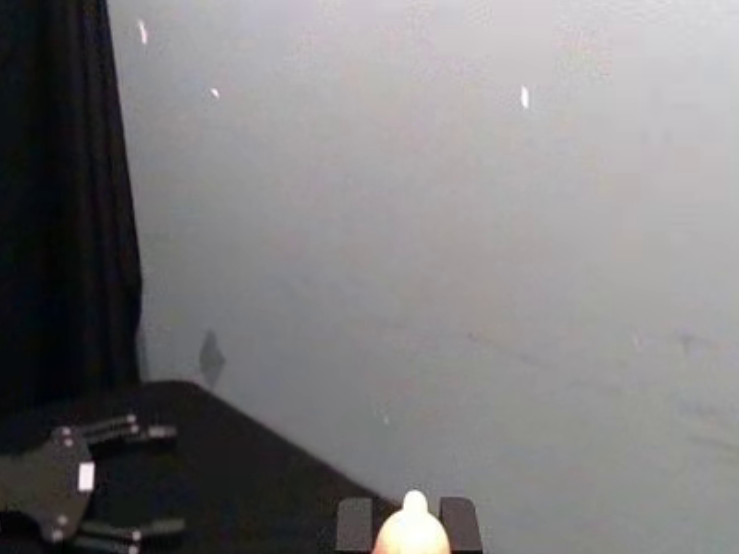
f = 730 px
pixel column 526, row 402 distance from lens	0.53 m
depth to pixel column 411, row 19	0.56 m
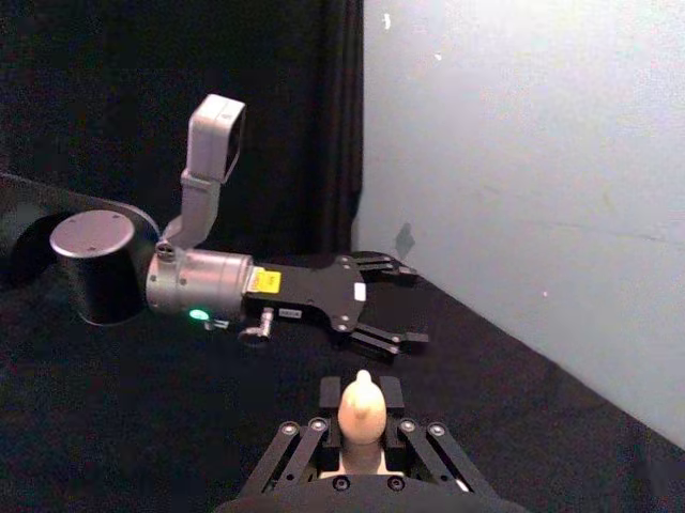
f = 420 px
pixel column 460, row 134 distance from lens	0.64 m
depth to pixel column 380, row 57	0.85 m
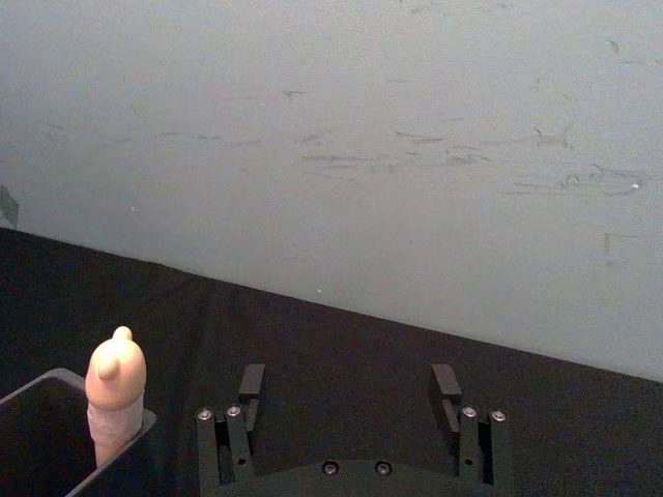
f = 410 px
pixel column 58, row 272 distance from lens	0.55 m
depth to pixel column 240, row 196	0.45 m
